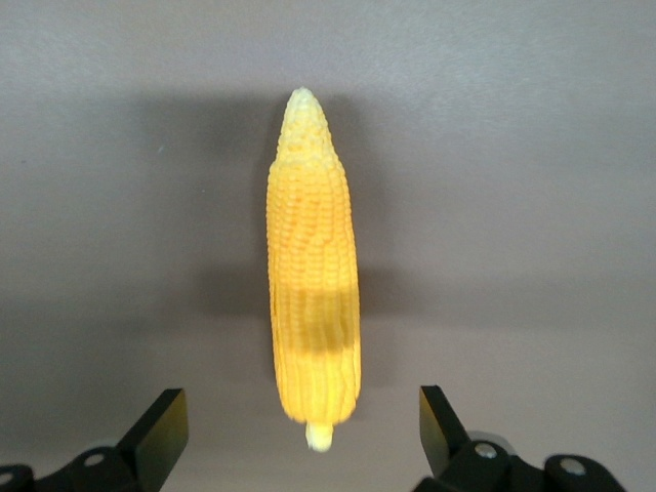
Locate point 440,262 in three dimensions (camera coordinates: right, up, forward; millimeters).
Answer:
(65, -9, 237)

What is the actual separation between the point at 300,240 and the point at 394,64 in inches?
4.03

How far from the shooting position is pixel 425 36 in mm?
196

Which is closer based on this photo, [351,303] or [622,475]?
[351,303]

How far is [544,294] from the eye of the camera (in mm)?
241

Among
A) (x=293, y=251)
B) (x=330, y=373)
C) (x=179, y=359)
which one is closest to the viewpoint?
(x=293, y=251)

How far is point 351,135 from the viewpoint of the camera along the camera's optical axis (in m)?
0.21

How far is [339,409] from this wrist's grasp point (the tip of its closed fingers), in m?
0.07

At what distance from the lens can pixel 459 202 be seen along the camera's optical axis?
0.22m

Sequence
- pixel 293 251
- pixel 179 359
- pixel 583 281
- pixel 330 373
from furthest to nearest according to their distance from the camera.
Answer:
1. pixel 179 359
2. pixel 583 281
3. pixel 330 373
4. pixel 293 251

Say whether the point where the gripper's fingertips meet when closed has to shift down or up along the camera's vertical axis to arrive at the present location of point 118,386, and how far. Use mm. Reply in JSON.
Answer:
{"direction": "down", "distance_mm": 39}

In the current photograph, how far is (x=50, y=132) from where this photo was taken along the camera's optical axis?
22.0cm

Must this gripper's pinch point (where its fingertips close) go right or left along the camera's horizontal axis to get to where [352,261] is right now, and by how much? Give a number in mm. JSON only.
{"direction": "right", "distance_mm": 22}

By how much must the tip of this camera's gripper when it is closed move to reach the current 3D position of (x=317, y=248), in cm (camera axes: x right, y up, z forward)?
(0.4, 5.9, 2.4)

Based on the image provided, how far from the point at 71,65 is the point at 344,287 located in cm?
18.6

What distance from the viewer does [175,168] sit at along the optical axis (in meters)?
0.22

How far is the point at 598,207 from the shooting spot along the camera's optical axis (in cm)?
22.2

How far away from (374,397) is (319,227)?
14.8 cm

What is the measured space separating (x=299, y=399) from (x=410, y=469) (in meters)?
0.14

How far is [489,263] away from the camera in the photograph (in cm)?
23.6

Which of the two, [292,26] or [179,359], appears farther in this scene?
[179,359]

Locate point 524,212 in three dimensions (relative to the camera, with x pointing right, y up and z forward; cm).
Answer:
(11.0, 2.0, 22.4)

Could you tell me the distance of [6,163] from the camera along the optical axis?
0.23 m

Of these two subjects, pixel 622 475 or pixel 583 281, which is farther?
pixel 622 475

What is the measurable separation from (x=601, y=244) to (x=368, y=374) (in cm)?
16.3

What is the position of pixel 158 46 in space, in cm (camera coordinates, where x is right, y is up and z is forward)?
(-8.9, 10.4, 20.3)

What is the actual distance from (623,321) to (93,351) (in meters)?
0.35
